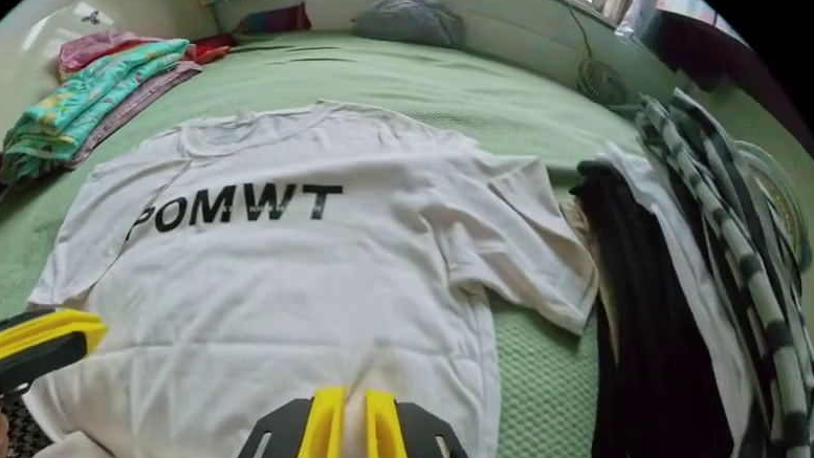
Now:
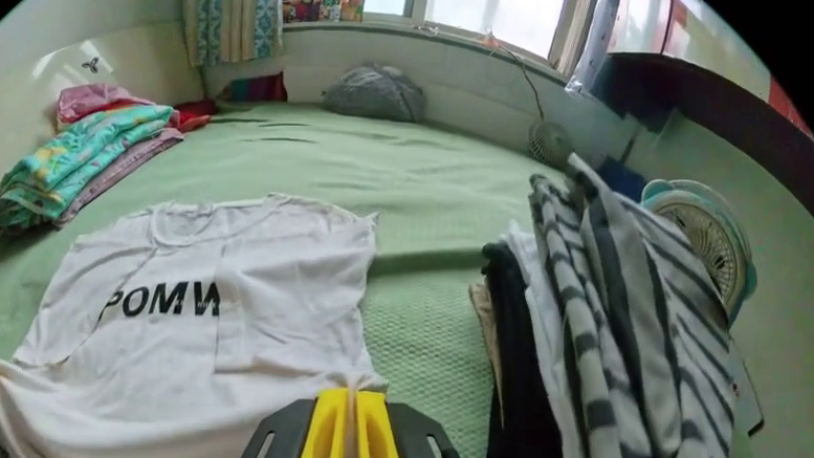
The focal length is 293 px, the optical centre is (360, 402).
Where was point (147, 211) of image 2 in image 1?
[174, 129]
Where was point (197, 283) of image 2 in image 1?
[248, 185]
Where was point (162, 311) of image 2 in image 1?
[207, 220]
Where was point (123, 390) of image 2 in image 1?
[161, 311]
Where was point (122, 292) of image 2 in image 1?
[153, 208]
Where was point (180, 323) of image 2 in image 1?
[231, 230]
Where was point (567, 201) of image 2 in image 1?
[678, 130]
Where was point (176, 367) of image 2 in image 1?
[229, 277]
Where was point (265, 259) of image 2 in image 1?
[326, 160]
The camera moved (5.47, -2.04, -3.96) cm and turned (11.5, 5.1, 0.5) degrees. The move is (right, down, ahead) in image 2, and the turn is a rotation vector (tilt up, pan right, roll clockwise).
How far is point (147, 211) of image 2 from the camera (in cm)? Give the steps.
Same point in image 1: (174, 129)
Lens distortion: too large to triangulate
Estimated depth ≈ 34.9 cm
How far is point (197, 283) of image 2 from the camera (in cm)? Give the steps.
Same point in image 1: (248, 185)
Lens distortion: too large to triangulate
Estimated depth ≈ 28.0 cm
